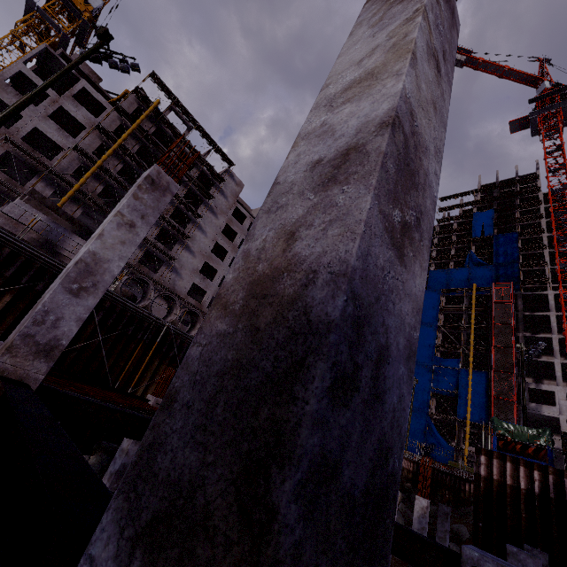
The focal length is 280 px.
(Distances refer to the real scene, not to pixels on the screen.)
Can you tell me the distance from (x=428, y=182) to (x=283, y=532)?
1526mm

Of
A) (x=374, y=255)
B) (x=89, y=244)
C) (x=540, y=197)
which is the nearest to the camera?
(x=374, y=255)

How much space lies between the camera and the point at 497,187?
6844 centimetres

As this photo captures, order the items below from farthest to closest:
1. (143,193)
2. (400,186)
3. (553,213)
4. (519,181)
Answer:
(519,181), (553,213), (143,193), (400,186)

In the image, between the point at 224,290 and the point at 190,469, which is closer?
the point at 190,469

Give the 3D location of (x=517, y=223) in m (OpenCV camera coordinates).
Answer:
(49.05, -12.52, 59.34)

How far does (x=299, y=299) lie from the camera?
85cm

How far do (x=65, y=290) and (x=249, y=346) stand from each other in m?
4.75

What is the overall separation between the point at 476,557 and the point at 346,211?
5162 mm

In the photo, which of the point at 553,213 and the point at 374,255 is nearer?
the point at 374,255

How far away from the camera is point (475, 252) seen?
61.5 metres

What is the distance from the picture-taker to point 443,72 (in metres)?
1.87

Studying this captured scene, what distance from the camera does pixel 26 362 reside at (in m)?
3.97

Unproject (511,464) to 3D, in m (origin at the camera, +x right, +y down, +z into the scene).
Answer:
(10.95, 8.70, 13.61)

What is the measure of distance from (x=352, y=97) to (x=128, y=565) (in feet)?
6.46

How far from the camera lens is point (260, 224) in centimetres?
129

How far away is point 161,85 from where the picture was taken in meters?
39.8

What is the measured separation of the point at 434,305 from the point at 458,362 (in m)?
12.2

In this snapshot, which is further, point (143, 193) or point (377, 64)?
point (143, 193)

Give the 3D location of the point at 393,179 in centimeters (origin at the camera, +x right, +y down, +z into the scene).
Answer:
(42, -40, 108)

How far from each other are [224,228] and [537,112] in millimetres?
63691

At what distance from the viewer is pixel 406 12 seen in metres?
1.71

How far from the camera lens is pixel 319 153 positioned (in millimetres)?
1335
